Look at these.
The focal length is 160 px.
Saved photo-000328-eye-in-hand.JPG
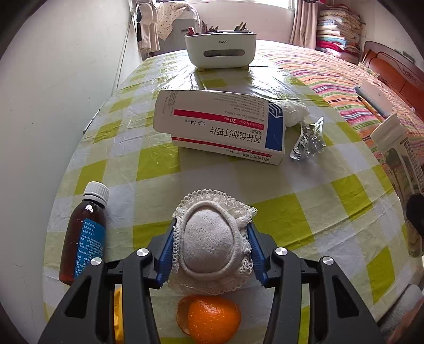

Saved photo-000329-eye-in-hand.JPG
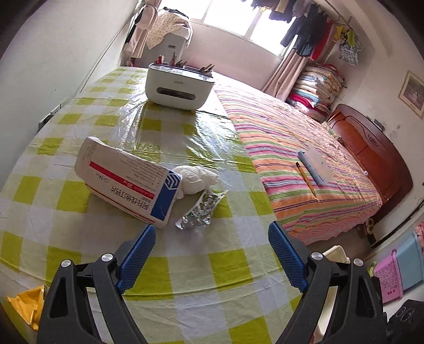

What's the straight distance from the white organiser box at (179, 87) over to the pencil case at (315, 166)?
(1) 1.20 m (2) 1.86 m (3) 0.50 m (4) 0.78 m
(3) 0.50 m

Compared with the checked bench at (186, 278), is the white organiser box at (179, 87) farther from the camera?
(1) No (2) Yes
(2) Yes

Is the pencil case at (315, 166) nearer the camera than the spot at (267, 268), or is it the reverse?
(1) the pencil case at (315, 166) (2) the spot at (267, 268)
(2) the spot at (267, 268)

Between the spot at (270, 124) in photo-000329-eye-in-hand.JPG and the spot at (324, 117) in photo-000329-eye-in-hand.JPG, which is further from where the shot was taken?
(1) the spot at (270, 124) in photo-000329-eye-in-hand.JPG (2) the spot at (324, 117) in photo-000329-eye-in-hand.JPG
(2) the spot at (324, 117) in photo-000329-eye-in-hand.JPG

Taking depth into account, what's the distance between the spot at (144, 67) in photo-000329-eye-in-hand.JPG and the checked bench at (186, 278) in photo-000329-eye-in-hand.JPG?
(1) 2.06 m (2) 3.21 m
(1) 2.06 m

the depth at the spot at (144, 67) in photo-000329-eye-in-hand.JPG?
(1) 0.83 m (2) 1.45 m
(2) 1.45 m

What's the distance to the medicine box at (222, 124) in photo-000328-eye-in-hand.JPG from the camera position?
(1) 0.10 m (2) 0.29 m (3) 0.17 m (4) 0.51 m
(3) 0.17 m

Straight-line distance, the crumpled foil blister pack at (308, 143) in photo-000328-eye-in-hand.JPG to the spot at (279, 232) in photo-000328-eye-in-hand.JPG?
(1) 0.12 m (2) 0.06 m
(1) 0.12 m

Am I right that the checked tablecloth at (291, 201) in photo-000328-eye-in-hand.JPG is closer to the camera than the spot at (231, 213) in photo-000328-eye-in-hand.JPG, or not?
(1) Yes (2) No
(2) No

